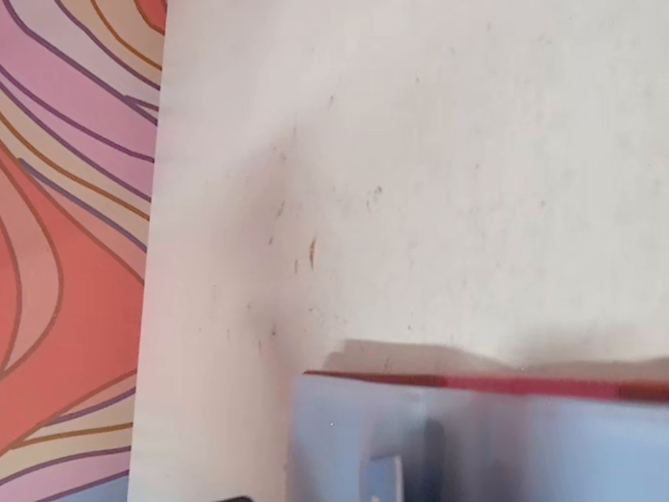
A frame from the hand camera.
**Could you estimate how far the point at (x=404, y=53) is from the camera (cm)? Format: JSON**
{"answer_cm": 15.8}

**Could you estimate how far the point at (x=566, y=93) is from the camera (cm)? Format: JSON**
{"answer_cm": 10.5}

**Could you estimate how far the point at (x=119, y=33) is from the camera (cm)? Format: JSON**
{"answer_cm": 55.1}

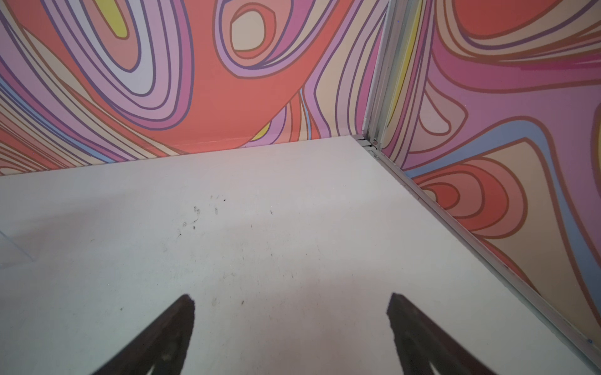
**Could you estimate how far the point at (x=277, y=75) is from the camera (cm)? Format: JSON**
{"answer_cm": 39.5}

**Could you estimate how far the point at (x=161, y=255) is from the camera (cm)? Format: JSON**
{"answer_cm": 23.1}

**Could you estimate how far the point at (x=475, y=98) is from the camera (cm)? Format: JSON**
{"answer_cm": 26.4}

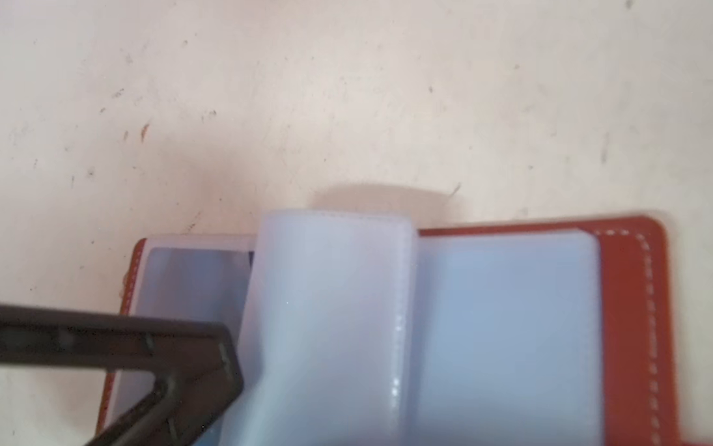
**Could you estimate how far the point at (x=97, y=363) is from the camera (cm)? Format: JSON**
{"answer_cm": 7.4}

**Could you estimate how far the point at (x=323, y=153) is from the camera (cm)? Format: JSON**
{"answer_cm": 14.2}

**Could you estimate how far the point at (x=220, y=288) is from the camera (cm)? Format: JSON**
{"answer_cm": 12.8}

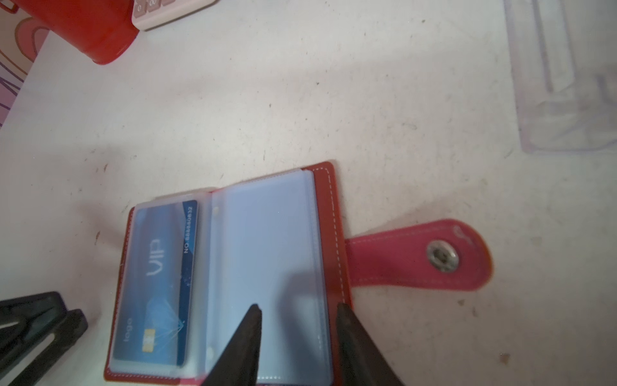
**Could you estimate how far the point at (x=318, y=161) is from the camera (cm)? Format: JSON**
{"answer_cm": 13.3}

**Could you estimate how far the point at (x=464, y=52) is from the camera (cm)? Format: JSON**
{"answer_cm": 12.2}

**Could you estimate how far the point at (x=88, y=361) is from the camera (cm)? Format: JSON**
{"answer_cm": 15.3}

